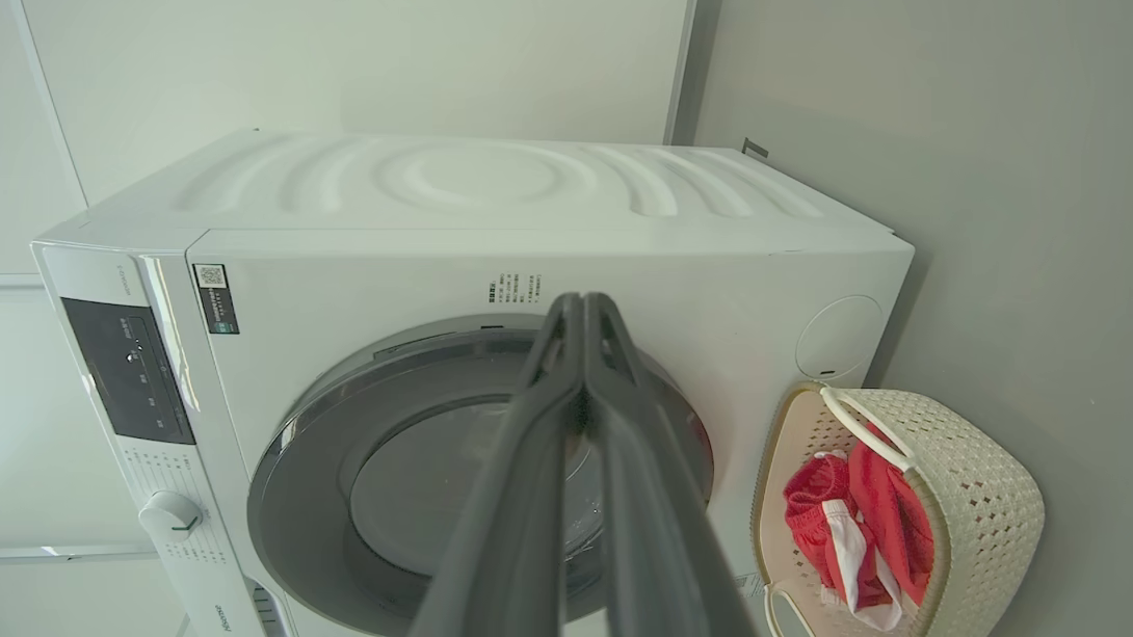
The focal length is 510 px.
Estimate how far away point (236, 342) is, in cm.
36.7
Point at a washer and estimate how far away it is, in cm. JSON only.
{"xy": [309, 285], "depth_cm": 35.3}
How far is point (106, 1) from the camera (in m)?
0.680
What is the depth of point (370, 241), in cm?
35.9
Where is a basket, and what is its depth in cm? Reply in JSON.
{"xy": [974, 487], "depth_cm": 33.1}
